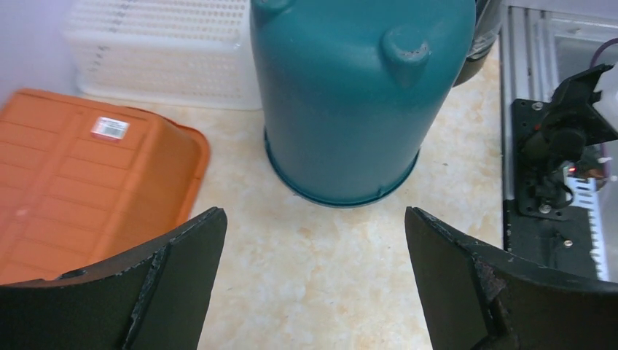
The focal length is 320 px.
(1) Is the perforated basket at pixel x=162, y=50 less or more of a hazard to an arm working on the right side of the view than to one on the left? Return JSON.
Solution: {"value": "less"}
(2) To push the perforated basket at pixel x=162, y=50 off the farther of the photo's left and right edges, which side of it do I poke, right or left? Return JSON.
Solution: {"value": "left"}
